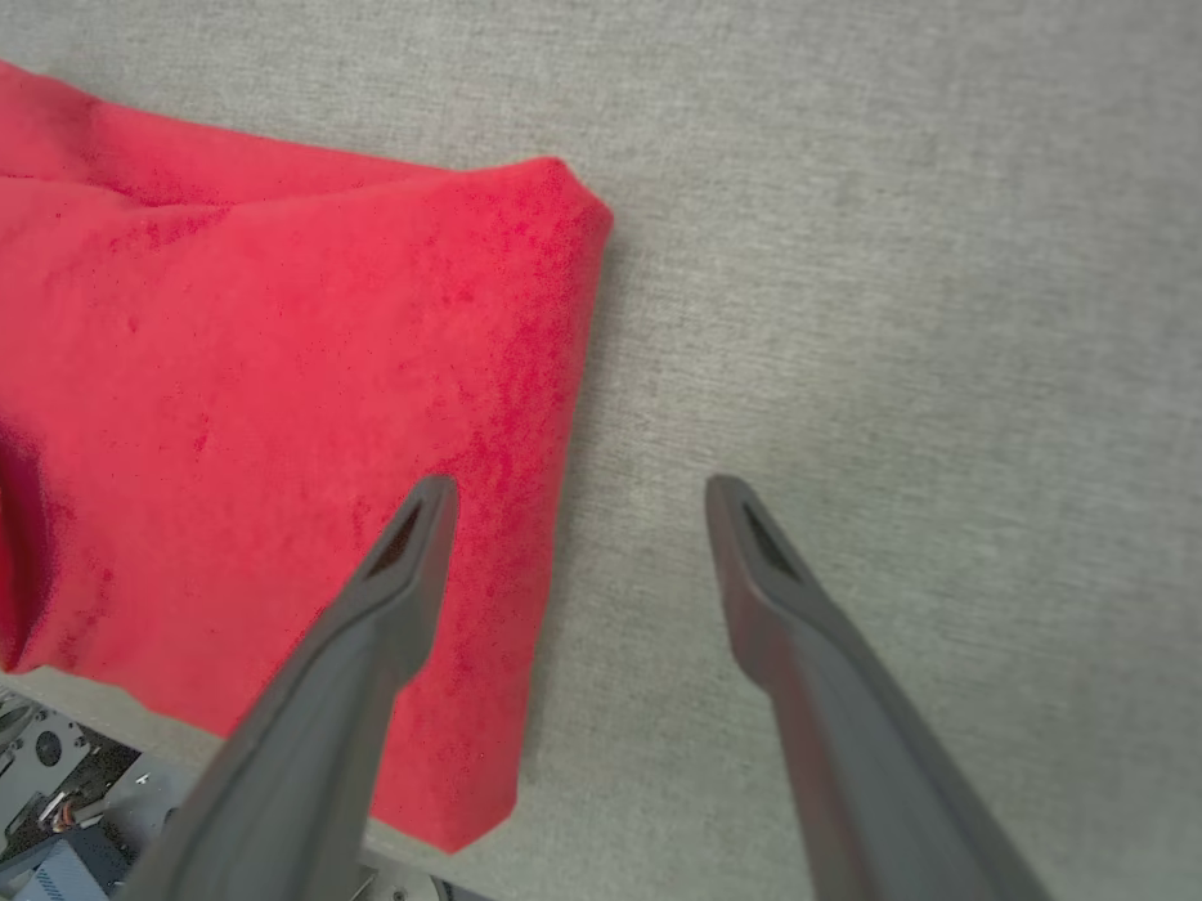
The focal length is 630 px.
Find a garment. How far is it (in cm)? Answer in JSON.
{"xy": [238, 385], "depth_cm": 15.4}
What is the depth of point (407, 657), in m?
0.084
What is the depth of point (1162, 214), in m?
0.135
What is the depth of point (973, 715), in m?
0.141
